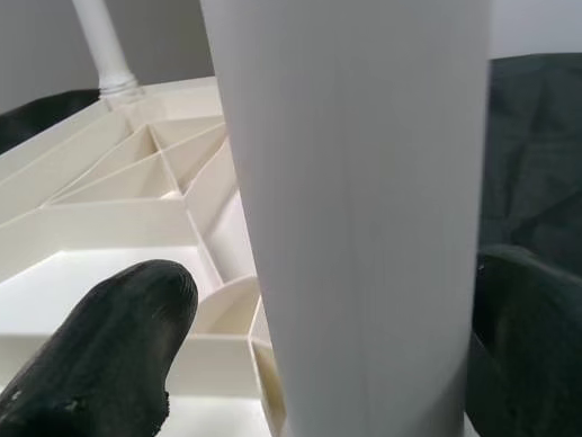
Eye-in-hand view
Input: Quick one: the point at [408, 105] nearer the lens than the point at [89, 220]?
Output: Yes
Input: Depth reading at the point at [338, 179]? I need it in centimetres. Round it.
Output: 6 centimetres
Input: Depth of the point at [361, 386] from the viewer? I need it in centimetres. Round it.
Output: 7 centimetres
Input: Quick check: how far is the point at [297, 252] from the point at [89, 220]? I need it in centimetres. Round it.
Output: 25 centimetres
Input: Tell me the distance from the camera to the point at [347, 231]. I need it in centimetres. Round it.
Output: 6 centimetres
